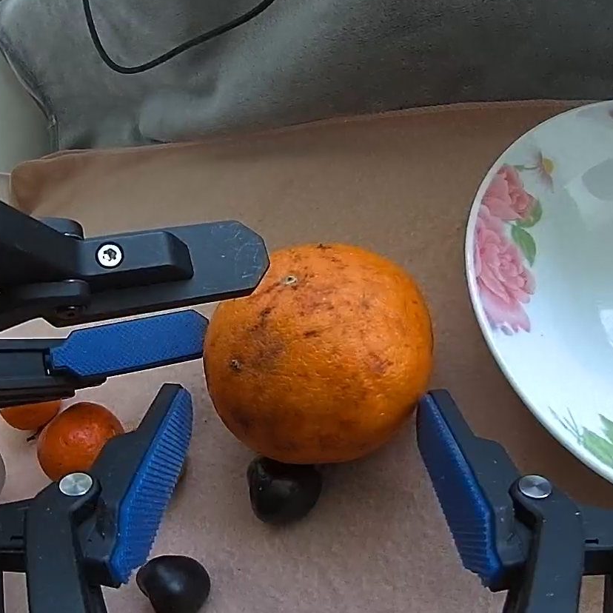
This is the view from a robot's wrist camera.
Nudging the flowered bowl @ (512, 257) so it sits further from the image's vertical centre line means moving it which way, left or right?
Right.

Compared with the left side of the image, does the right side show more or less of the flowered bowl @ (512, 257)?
More.

